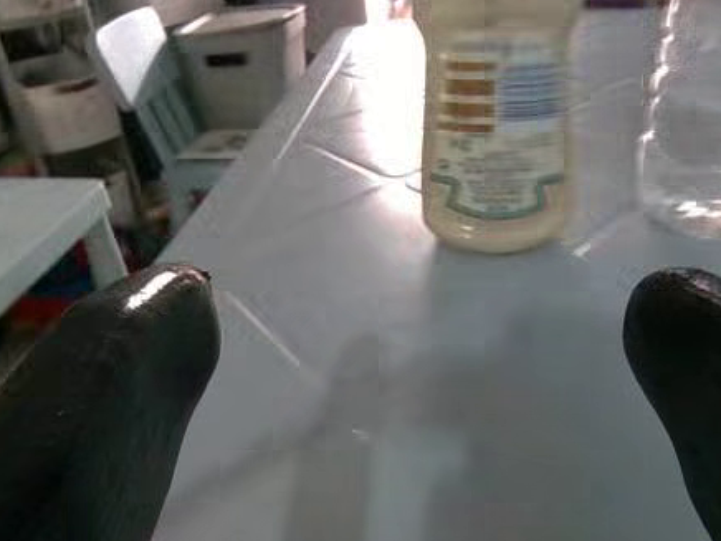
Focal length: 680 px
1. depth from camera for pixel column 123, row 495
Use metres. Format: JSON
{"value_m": 0.072}
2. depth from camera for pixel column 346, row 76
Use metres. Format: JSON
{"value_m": 0.544}
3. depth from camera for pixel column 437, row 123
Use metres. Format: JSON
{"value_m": 0.247}
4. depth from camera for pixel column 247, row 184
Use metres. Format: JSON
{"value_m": 0.361}
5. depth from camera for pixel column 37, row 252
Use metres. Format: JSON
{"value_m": 0.919}
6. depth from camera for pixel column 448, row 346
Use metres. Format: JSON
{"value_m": 0.220}
